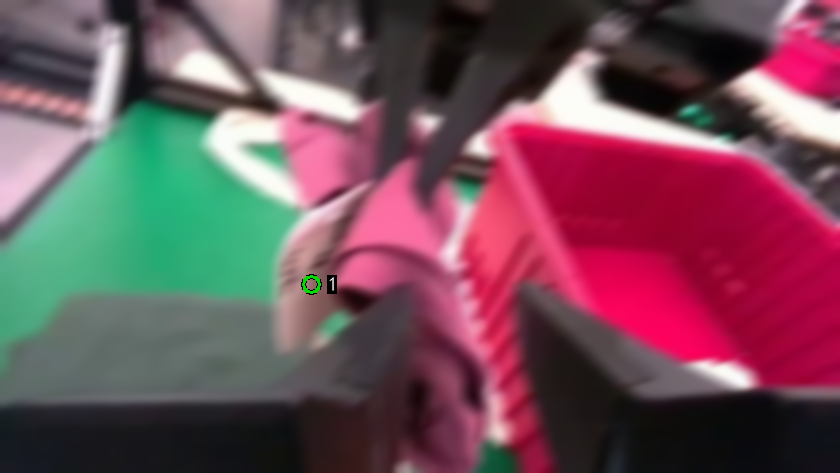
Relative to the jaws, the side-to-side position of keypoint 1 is 46mm left.
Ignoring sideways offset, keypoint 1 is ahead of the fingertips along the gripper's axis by 33mm.
